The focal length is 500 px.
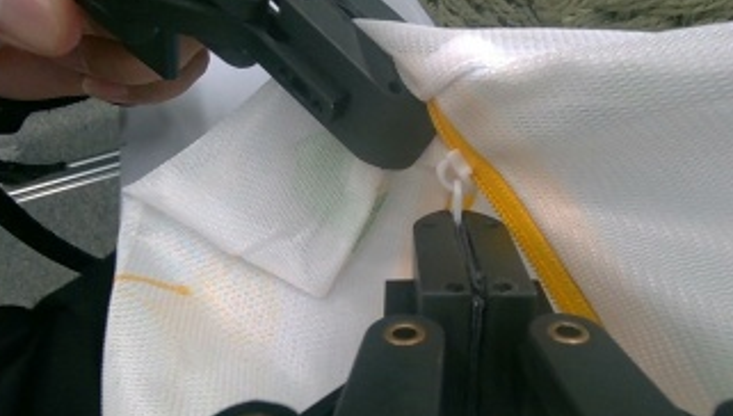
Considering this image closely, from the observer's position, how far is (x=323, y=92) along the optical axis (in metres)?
0.107

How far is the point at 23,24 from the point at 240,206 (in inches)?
2.68

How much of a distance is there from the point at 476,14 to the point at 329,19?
0.415 feet

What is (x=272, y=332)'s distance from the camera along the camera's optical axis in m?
0.133

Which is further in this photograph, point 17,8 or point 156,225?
point 156,225

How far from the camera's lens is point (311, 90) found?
0.356 feet

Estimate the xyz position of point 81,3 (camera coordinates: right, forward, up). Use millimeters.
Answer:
(-59, 111, 43)

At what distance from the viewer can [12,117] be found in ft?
0.679

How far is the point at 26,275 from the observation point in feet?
3.649

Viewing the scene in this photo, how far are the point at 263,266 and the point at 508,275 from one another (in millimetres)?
80

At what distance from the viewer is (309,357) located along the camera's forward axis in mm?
128

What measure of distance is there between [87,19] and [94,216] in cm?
117.0

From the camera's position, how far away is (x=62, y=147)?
1278mm

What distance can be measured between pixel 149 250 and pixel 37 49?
7.6cm

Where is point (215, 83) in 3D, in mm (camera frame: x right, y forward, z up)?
(-71, 246, 59)

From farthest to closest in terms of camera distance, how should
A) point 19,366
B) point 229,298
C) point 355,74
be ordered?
point 19,366 > point 229,298 > point 355,74

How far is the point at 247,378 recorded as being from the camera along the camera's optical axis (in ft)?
0.436

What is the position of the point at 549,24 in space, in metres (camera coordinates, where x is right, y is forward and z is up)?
(0.059, 0.158, 0.060)

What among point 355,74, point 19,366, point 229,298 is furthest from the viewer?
point 19,366

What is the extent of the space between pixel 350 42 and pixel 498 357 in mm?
69

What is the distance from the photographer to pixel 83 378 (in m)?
0.230

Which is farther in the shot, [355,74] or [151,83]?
[151,83]

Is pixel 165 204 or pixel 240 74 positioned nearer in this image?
pixel 165 204
